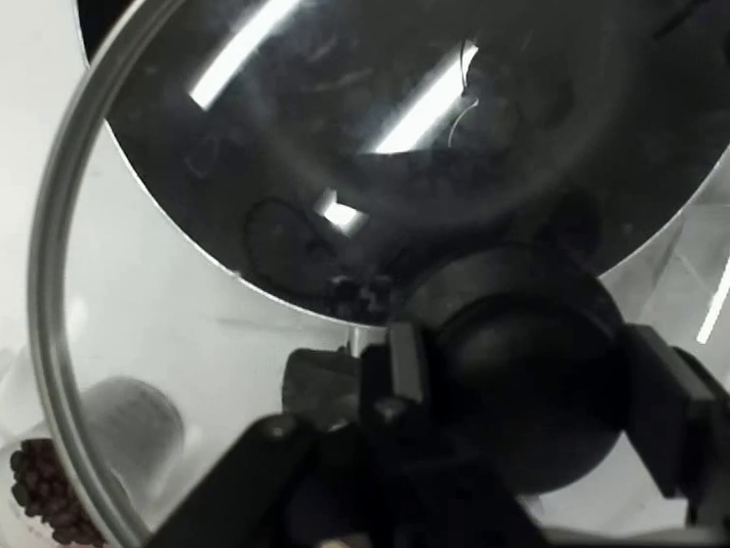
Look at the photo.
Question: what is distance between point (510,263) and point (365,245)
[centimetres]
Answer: ~5.3 cm.

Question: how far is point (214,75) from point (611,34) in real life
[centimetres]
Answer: ~10.7 cm.

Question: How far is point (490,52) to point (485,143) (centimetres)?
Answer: ~2.4 cm.

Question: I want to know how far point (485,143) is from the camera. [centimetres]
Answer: ~19.6 cm.

